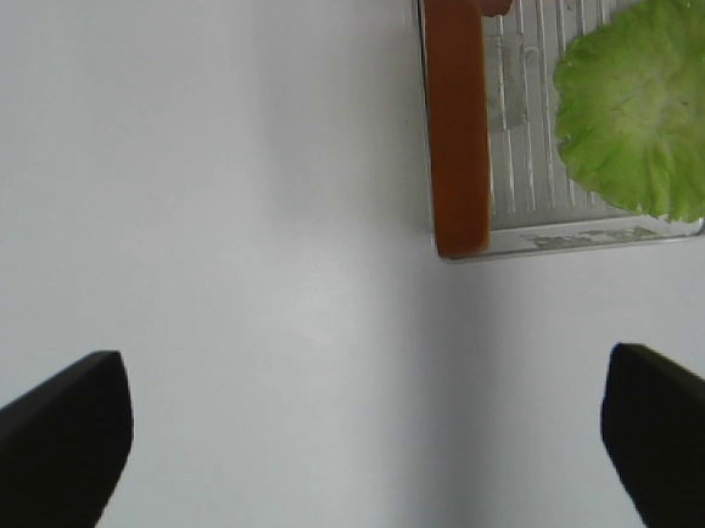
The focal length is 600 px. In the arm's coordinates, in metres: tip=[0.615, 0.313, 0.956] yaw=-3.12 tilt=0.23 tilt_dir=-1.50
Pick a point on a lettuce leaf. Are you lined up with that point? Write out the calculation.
Lettuce leaf: pixel (654, 85)
Spot straight below the gripper: (363, 237)
Offset right in the image ~ 0.149 m
Offset up in the image ~ 0.085 m
Image right, in the arm's axes = (cos(yaw), sin(yaw)) = (cos(-3.12), sin(-3.12)) = (-1.000, -0.022)
Image up, in the arm's axes = (-sin(yaw), cos(yaw)) = (0.022, -1.000)
Move = offset right * image right + offset up * image up = 0.149 * (-1.000, -0.022) + 0.085 * (0.022, -1.000) = (-0.147, -0.088) m
Goal = tip + move = (0.615, 0.313) + (-0.147, -0.088) = (0.468, 0.225) m
Distance to move = sqrt((-0.147)**2 + (-0.088)**2) = 0.171 m
Lined up (within 0.02 m)? 0.171 >= 0.02, so no
